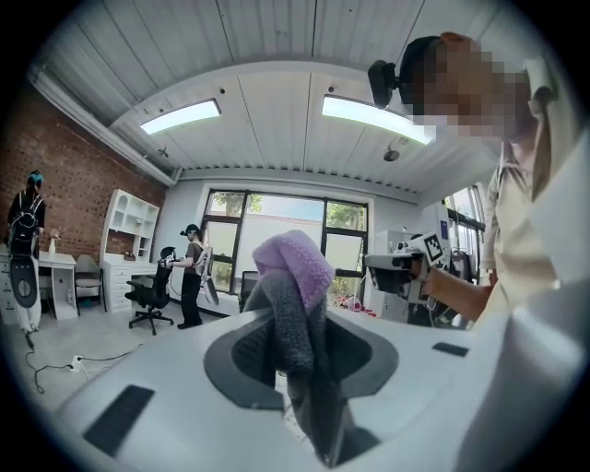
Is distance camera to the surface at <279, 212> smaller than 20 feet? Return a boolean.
true

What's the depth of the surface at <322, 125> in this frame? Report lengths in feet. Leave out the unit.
4.9

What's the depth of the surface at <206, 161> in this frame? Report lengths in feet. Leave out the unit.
7.7

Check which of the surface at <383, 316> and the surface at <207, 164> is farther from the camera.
surface at <207, 164>

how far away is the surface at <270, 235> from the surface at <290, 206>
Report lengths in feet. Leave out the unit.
2.5

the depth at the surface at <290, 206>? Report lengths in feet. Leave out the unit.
9.6

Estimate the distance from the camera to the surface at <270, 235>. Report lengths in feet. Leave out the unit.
9.2

